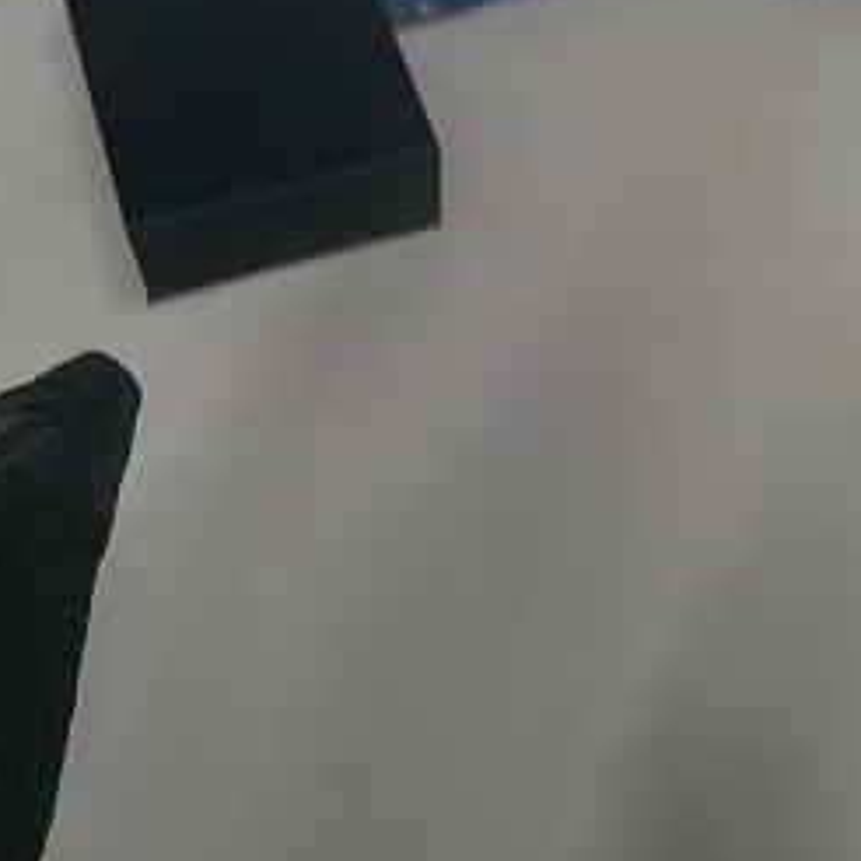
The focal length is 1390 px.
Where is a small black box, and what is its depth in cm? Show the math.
Pixel: (267, 138)
Edges: (100, 122), (398, 43)
Size in the image = sqrt((398 - 100)^2 + (122 - 43)^2) = 308 px
Actual size ≈ 4.2 cm
Depth = focal length * actual size / size in the image = 1390 * 4.2 / 308 = 19.0 cm
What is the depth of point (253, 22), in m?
0.20
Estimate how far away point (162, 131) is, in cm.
18.6
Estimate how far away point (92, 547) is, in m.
0.10
